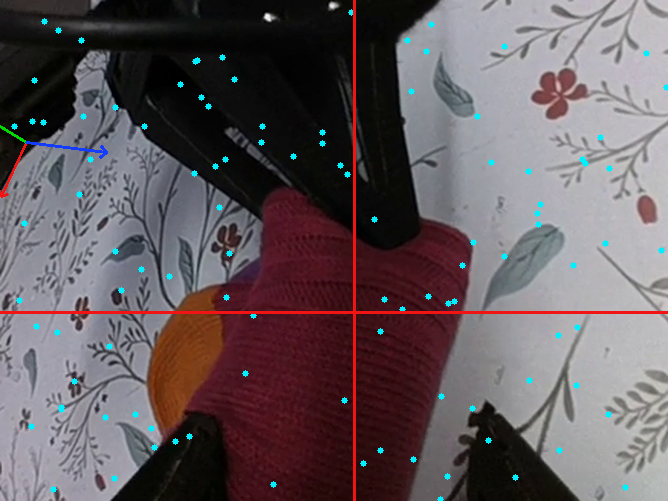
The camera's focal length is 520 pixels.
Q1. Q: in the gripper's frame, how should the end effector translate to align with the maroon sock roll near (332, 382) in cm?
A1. 0.2 cm to the left; 0.7 cm up

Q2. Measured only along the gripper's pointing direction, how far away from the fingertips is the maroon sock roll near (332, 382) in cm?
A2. 0.9 cm

